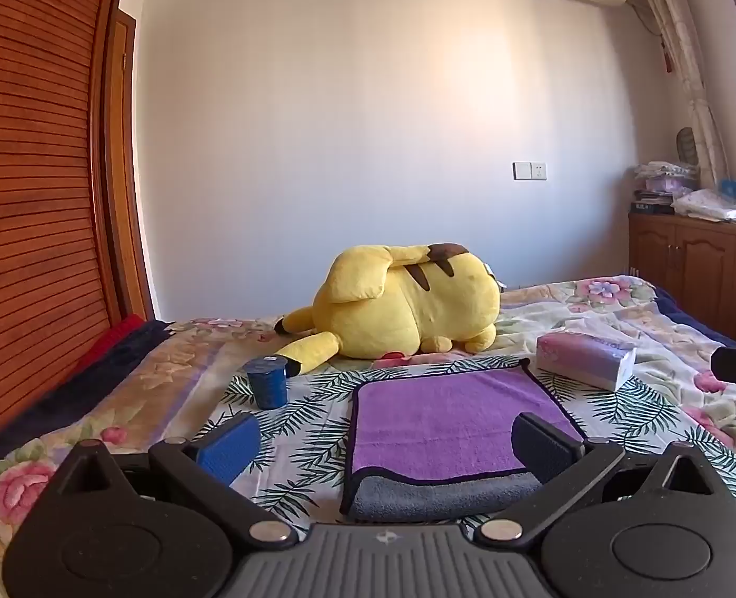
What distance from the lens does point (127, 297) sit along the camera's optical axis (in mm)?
829

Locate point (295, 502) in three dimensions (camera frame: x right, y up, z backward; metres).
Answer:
(-0.072, -0.193, -0.334)

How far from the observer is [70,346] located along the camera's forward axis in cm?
63.0

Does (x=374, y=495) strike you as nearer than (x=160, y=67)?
Yes

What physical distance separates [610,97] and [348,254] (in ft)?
5.712

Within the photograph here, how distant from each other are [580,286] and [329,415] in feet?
2.782

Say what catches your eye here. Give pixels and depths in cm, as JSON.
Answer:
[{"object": "wooden cabinet", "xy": [712, 271], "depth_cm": 107.7}, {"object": "bed", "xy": [664, 324], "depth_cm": 74.5}, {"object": "tissue pack", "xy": [585, 359], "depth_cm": 51.1}, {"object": "leaf-print sheet", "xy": [301, 424], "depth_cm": 50.0}, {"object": "towel", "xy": [440, 429], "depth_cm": 44.8}]

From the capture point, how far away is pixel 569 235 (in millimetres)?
1682

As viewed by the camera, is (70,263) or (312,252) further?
(312,252)

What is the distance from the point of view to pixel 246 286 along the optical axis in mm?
1778

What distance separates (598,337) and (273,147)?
1530mm

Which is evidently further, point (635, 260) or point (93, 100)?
point (635, 260)

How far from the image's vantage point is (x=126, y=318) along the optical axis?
814 mm

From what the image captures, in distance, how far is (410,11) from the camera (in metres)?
1.460

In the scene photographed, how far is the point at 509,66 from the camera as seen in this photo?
1512 millimetres

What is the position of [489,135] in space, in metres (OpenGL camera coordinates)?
(0.534, 0.744, -1.597)

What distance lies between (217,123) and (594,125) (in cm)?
179.2

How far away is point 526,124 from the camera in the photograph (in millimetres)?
1576
